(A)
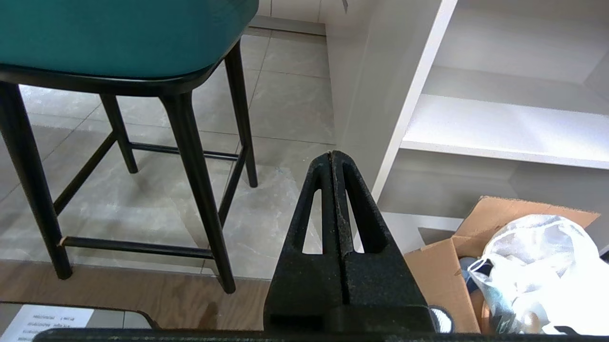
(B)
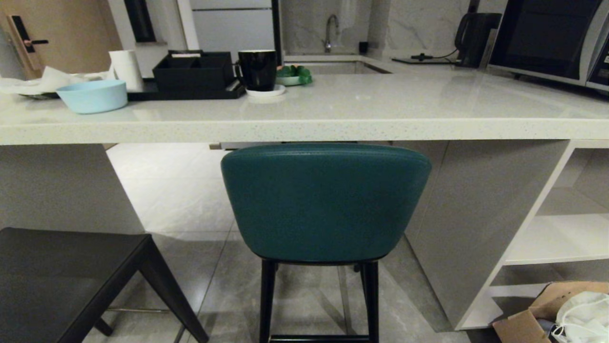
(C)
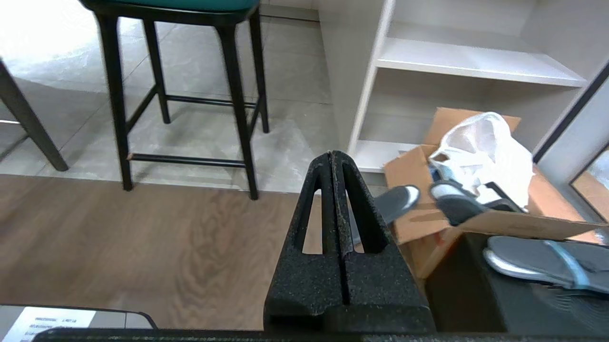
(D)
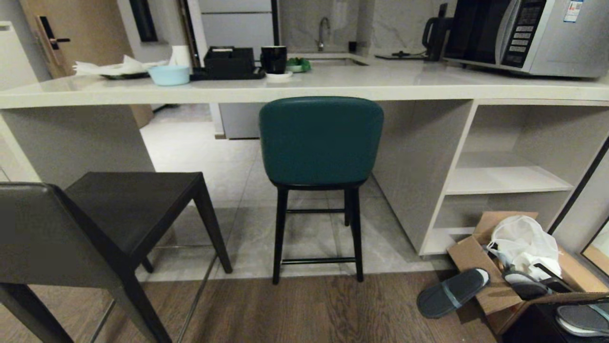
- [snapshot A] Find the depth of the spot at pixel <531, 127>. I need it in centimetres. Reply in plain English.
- The scene depth at the spot at pixel <531, 127> is 58.2 centimeters.
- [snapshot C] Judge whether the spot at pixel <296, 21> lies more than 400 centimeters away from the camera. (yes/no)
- No.
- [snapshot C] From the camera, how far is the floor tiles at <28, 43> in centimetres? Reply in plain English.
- The camera is separated from the floor tiles at <28, 43> by 164.6 centimeters.
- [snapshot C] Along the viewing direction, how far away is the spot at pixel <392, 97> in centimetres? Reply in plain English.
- The spot at pixel <392, 97> sits 121.1 centimeters from the camera.
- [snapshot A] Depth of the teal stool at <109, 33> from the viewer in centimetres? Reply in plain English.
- Along the camera's viewing axis, the teal stool at <109, 33> is 33.5 centimeters out.
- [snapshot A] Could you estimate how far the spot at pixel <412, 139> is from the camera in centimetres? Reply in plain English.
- The camera is separated from the spot at pixel <412, 139> by 50.6 centimeters.
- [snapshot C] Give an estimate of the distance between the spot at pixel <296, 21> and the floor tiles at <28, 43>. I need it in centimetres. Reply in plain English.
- Going straight from the spot at pixel <296, 21> to the floor tiles at <28, 43> covers 168.2 centimeters.
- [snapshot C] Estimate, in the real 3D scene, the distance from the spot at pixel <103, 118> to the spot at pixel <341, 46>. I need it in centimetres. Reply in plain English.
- The spot at pixel <103, 118> and the spot at pixel <341, 46> are 99.8 centimeters apart.
